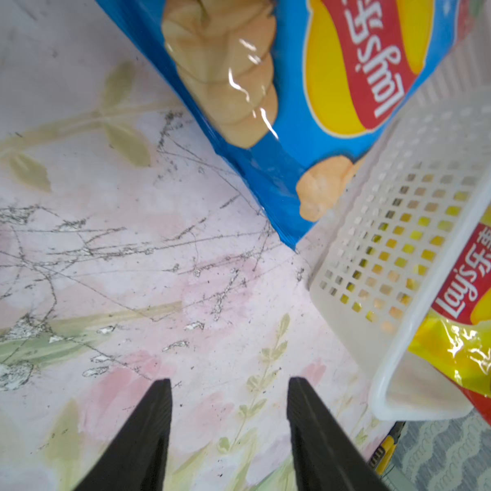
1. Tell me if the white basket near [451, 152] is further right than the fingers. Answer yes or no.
yes
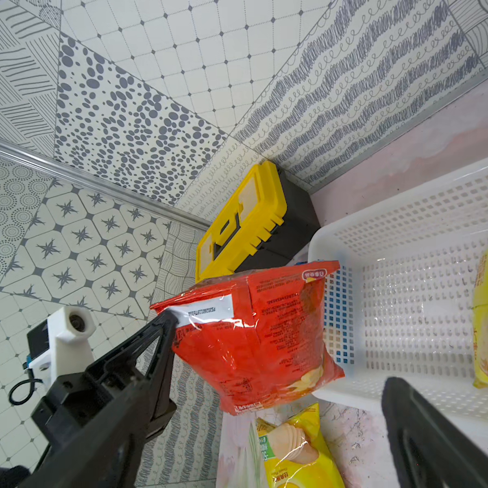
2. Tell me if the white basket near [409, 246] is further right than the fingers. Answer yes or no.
yes
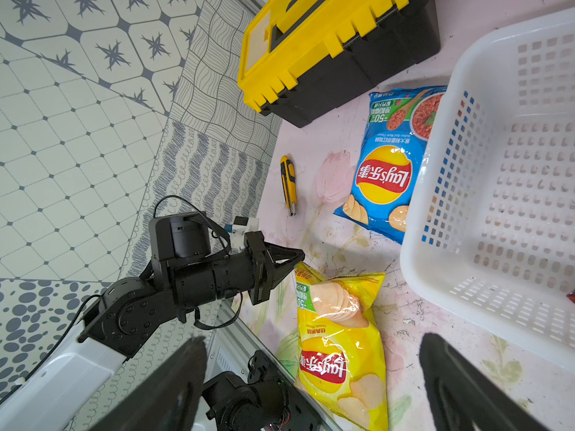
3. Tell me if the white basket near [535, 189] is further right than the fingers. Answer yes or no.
yes
